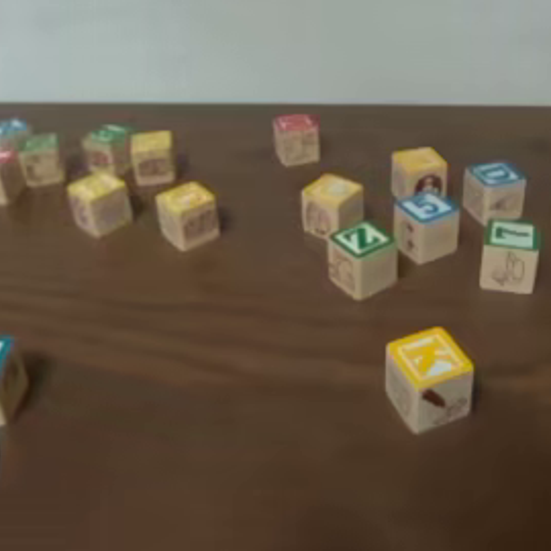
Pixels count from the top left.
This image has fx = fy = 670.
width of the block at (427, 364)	0.04 m
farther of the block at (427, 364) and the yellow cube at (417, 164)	The yellow cube
